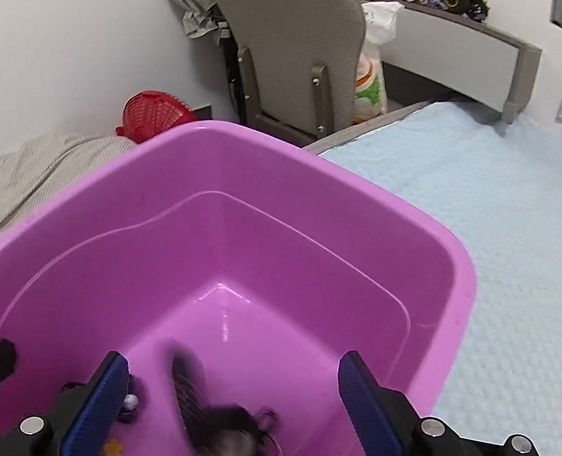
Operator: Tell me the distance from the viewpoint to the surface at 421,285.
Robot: 20.3 cm.
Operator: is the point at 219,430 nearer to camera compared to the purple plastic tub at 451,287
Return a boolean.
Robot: False
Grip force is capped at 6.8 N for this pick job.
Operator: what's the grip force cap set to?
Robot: 6.8 N
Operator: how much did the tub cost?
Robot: can't tell from the photo
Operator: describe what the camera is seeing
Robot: A view down into a big purple tub with a few small dark items in it, next to a surface with a light blue cover, with the gripper's fingers at the bottom edge.
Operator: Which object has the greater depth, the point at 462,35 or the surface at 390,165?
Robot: The point at 462,35.
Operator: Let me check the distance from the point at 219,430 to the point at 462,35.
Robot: 91.8 cm.
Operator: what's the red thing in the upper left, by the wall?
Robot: a red plastic basket
